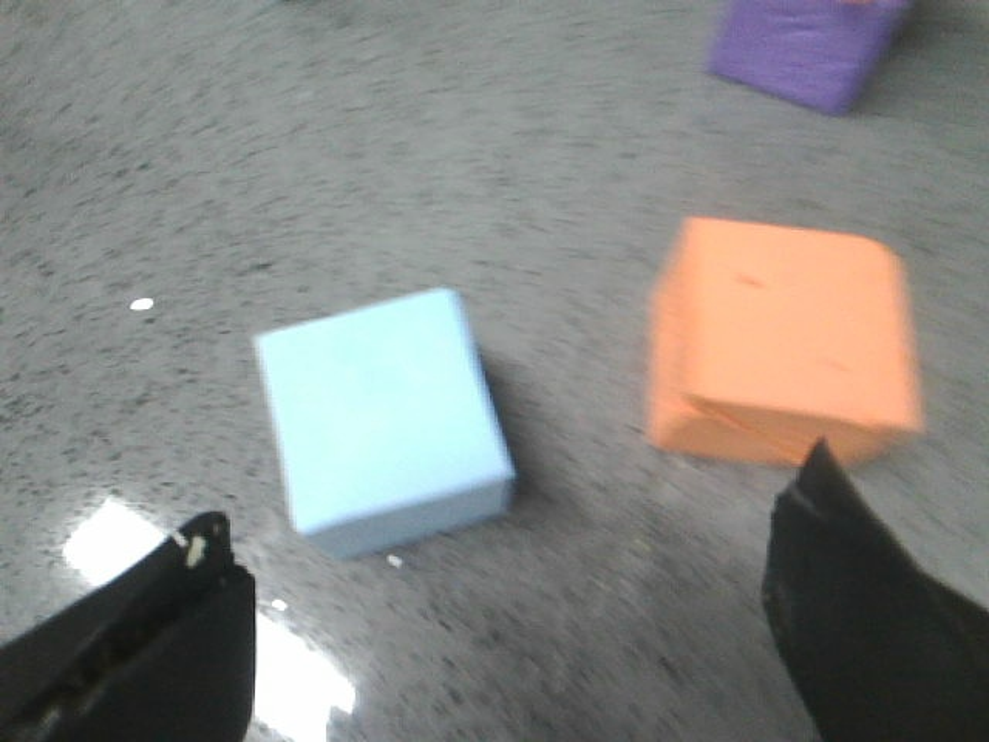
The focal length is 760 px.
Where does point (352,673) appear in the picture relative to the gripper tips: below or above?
Below.
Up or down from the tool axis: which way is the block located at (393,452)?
Down.
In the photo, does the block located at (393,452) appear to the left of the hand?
yep
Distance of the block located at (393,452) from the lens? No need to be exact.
Approximately 21 centimetres.
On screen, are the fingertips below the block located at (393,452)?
Yep.
